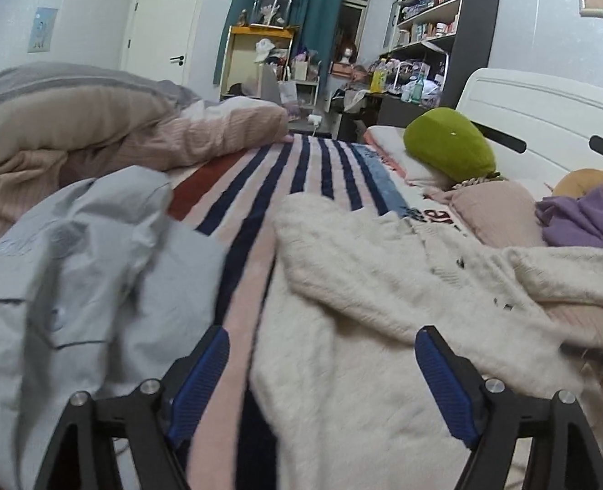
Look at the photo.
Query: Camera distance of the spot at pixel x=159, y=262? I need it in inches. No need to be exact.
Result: Roughly 11 in
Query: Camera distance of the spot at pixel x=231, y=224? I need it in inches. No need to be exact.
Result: Roughly 18 in
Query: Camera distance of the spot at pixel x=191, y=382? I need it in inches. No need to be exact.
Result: Roughly 3 in
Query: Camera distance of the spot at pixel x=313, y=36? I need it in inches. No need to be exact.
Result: Roughly 86 in
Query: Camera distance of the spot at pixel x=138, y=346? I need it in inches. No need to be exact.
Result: Roughly 7 in
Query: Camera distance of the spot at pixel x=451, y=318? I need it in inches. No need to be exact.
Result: Roughly 12 in
